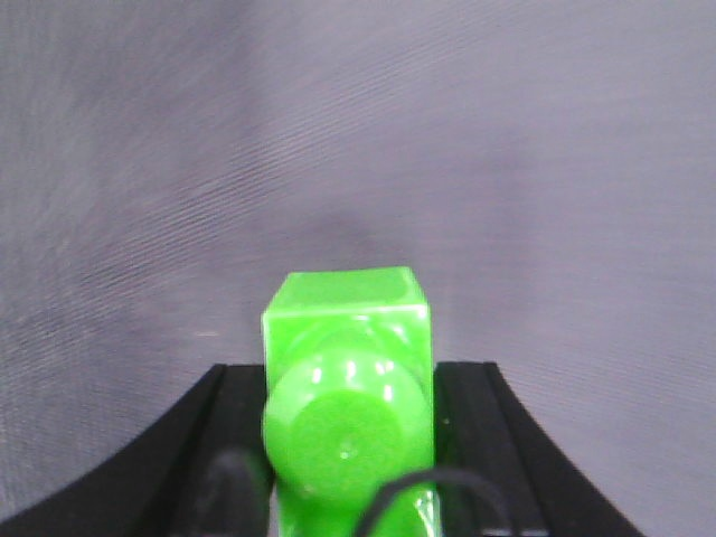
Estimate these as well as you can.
farther item, the green studded block at [348, 324] vs the belt at [337, 134]:
the belt
pixel [139, 186] distance from lens:
172 mm
pixel [361, 427] range from camera:
89 mm
pixel [687, 473] camera depth:
180 mm
pixel [252, 110] distance to camera:
169 mm
